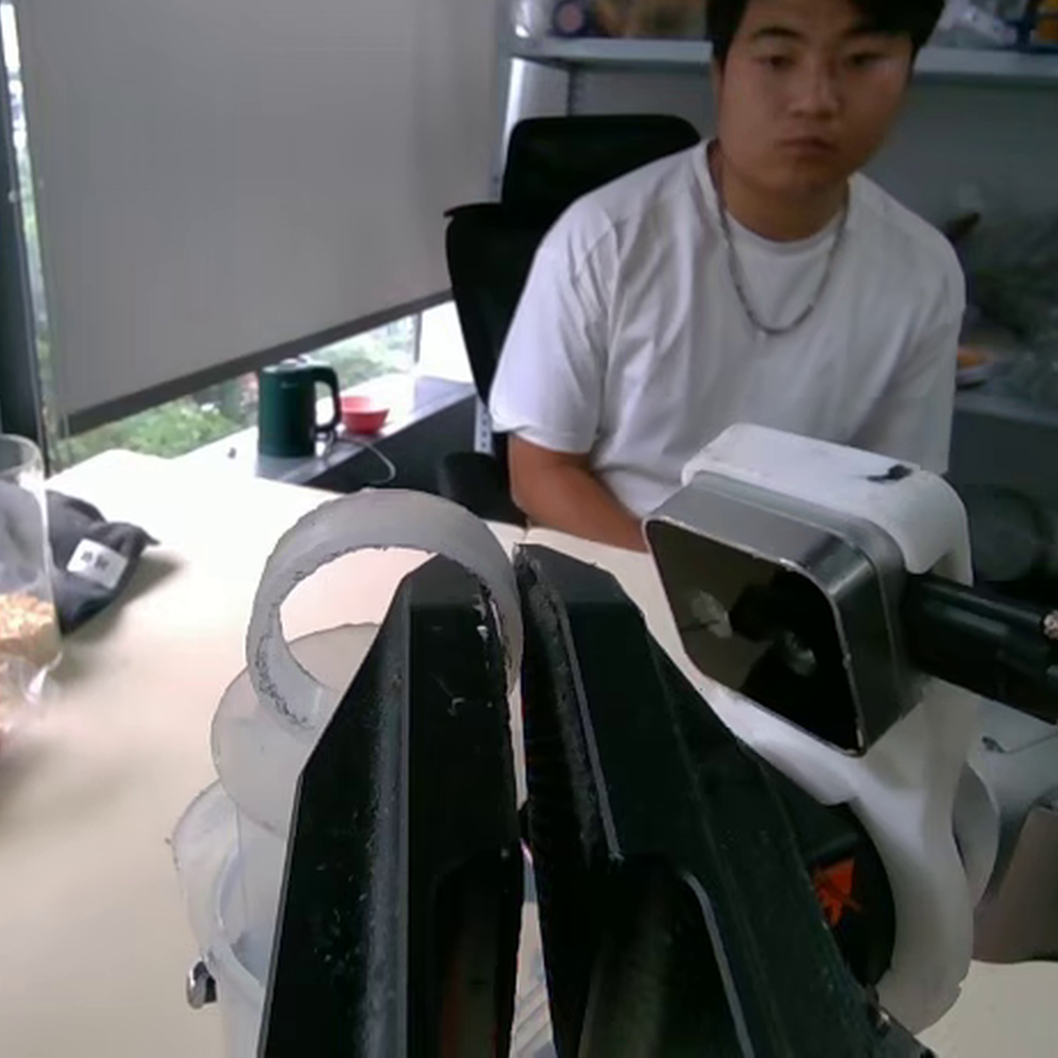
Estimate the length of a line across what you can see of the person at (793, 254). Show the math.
Real size ≈ 43.2 cm
Edge pixels: (535, 254), (953, 254)
Apparent size = 953 - 535 = 418 px
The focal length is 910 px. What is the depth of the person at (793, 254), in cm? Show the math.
Depth = focal length × real size / apparent size = 910 × 43.2 / 418 = 94.0 cm
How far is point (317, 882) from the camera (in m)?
0.061
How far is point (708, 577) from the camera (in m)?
0.145
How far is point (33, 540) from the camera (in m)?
0.434
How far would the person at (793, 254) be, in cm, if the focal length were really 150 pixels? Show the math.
Depth = focal length × real size / apparent size = 150 × 43.2 / 418 = 15.5 cm
